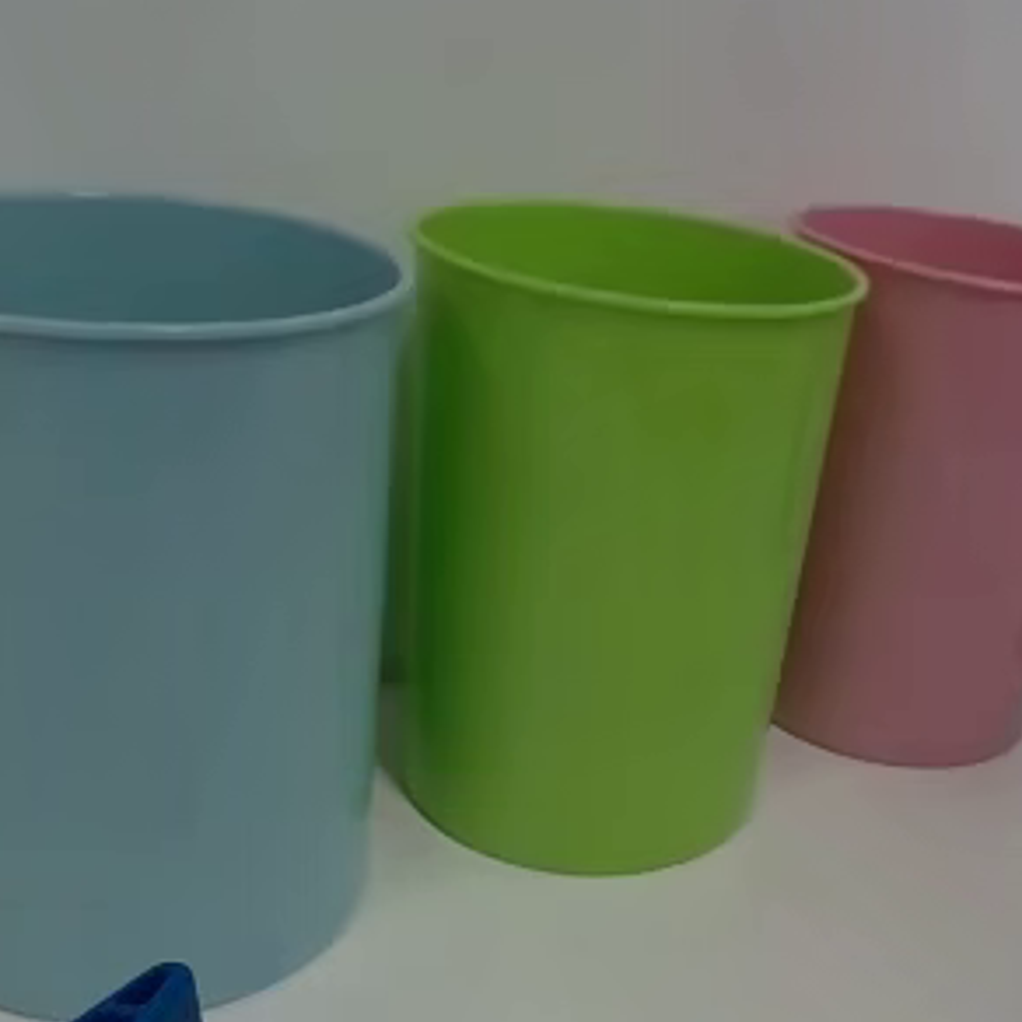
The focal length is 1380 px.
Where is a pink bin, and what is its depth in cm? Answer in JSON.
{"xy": [978, 407], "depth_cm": 53.9}
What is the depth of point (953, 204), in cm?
71.2
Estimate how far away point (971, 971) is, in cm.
48.3
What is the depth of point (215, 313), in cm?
46.9
